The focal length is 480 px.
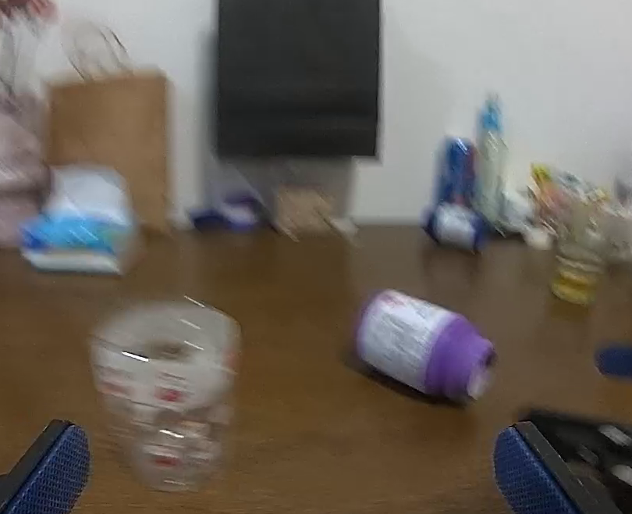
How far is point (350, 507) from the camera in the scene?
23.6 cm

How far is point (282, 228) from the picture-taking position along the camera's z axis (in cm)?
77.0

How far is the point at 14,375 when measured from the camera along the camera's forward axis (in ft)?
1.065

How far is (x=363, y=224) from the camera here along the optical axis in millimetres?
865

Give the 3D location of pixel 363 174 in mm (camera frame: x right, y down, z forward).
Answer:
(87, -151, 872)

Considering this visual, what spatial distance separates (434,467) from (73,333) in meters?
0.329

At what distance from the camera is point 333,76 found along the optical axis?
67.8cm

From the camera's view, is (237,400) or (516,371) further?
(516,371)

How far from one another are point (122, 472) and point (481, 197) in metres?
0.817

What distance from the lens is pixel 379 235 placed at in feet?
2.633

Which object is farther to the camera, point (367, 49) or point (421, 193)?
point (421, 193)

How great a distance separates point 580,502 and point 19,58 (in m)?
0.886

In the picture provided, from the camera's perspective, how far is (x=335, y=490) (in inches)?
9.81

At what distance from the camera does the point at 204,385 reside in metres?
0.211

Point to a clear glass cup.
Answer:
(167, 401)

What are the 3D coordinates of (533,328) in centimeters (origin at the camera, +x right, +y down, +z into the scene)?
(23.4, 7.4, 47.6)

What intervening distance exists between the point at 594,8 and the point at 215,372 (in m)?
1.135

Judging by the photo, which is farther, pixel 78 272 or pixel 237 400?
pixel 78 272
